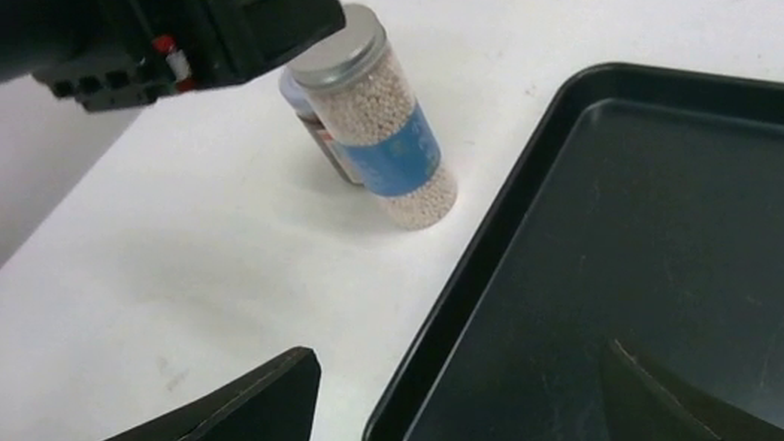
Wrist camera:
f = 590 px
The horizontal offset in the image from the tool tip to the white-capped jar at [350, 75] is 2.5 in left.
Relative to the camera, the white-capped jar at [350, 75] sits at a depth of 12.6 in.
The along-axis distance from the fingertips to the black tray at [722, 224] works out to 7.1 in.
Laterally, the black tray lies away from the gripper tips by 6.3 in right.
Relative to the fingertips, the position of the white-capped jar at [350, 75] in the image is higher.
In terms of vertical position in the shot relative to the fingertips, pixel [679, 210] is further up.
